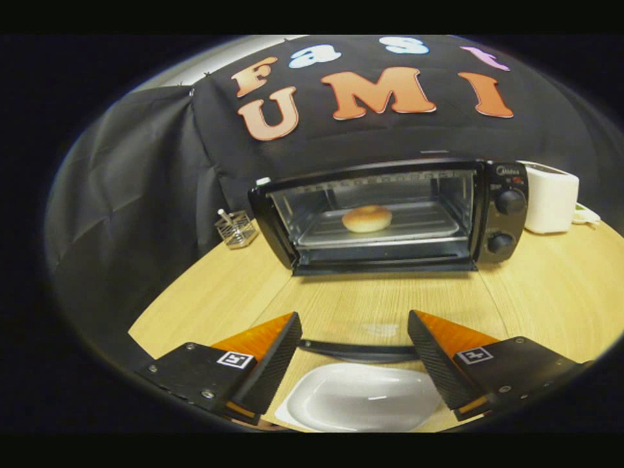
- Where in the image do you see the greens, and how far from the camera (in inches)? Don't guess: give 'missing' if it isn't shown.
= missing
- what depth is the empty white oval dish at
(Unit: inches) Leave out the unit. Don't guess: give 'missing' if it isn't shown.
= 5.5
